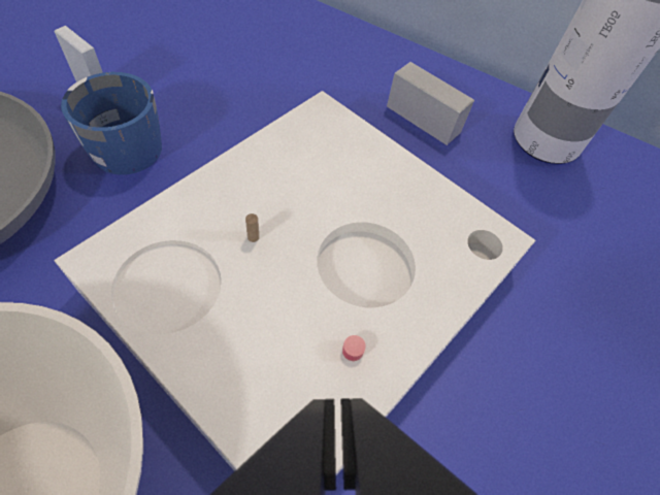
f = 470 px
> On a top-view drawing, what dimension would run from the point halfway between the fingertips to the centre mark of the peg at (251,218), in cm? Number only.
12.2
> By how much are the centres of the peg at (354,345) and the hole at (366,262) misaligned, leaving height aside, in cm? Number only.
5.1
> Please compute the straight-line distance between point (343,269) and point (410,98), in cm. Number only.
16.2
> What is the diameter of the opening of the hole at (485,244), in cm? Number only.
2.1
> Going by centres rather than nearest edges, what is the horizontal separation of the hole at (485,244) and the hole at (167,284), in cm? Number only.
17.5
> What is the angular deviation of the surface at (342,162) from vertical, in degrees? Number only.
90
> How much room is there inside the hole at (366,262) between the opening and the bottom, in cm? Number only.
1.0
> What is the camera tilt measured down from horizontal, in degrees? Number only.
57
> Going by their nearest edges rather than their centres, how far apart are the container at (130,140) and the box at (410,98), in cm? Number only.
17.0
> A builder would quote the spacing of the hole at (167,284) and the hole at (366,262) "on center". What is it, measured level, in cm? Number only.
10.4
